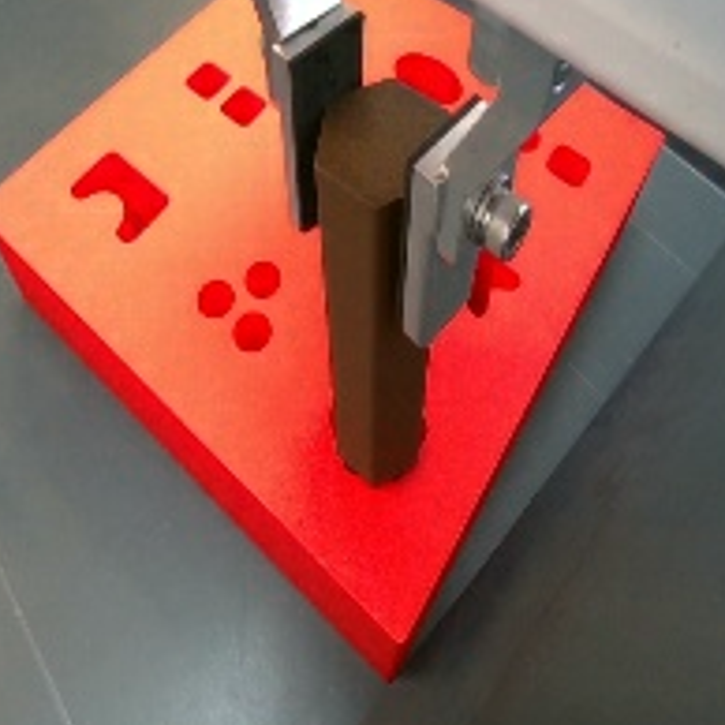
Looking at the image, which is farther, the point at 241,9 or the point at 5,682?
the point at 241,9

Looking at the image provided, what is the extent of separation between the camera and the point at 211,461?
0.215 meters

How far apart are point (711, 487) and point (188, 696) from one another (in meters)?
0.197

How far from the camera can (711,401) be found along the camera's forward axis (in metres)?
0.233

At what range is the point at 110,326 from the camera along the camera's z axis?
22.7 centimetres

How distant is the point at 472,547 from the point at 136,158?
19.9 cm

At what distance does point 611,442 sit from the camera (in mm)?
250

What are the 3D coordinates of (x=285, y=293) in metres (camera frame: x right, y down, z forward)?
(-0.031, -0.021, 0.237)

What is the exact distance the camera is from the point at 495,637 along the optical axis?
20.7 cm

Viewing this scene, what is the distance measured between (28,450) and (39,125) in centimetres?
16.9

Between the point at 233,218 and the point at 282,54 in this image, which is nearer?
the point at 282,54

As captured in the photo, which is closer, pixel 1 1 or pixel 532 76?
pixel 532 76

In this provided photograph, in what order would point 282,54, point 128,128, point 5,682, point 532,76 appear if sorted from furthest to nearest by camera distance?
point 128,128 > point 5,682 > point 282,54 > point 532,76

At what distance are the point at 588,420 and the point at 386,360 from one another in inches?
5.86

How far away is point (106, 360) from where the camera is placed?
24.1cm

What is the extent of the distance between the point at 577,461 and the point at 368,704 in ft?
0.385

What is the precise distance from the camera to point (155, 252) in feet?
0.797

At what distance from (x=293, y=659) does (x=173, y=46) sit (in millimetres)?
234

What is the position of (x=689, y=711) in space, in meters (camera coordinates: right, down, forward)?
(0.085, 0.068, 0.152)

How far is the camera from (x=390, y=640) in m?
0.186

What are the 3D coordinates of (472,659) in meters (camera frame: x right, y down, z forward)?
(0.039, 0.078, 0.204)

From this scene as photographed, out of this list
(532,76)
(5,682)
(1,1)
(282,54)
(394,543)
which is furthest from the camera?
(1,1)

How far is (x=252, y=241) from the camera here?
247 millimetres
